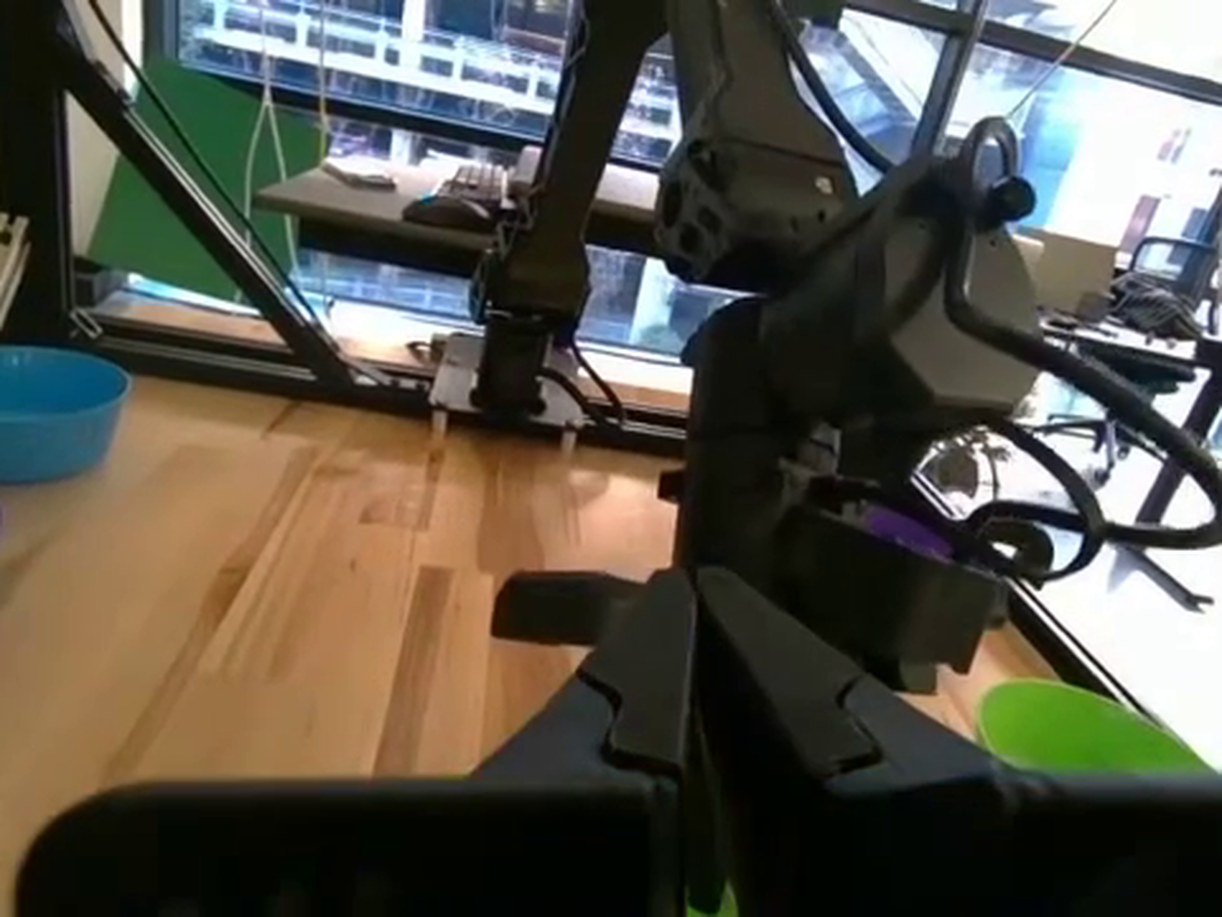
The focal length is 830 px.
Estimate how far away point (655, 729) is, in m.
0.064
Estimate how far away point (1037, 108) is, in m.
3.377
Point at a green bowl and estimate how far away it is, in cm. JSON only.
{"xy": [1050, 727], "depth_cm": 42.3}
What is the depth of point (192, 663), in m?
0.373
